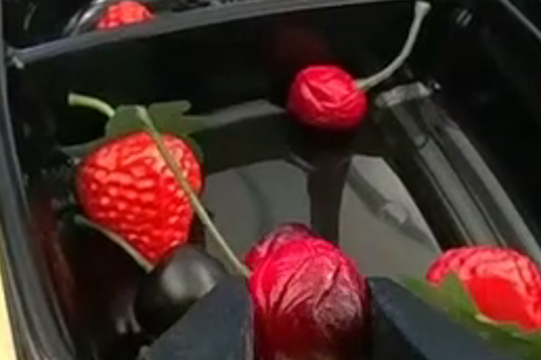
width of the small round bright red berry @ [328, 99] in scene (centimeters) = 2.5
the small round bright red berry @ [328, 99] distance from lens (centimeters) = 21.4
